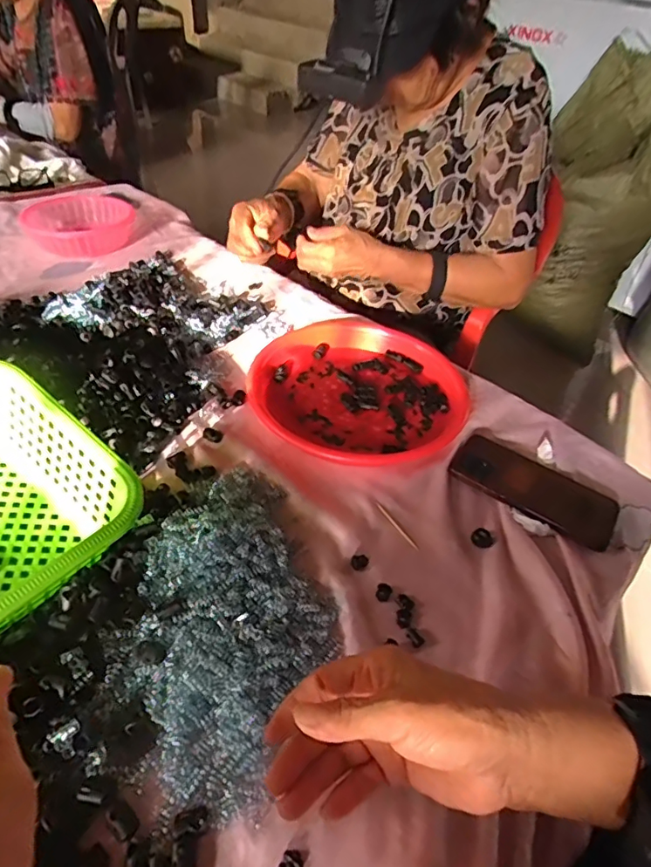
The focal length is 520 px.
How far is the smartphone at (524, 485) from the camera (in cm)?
53.8
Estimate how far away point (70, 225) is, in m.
0.86
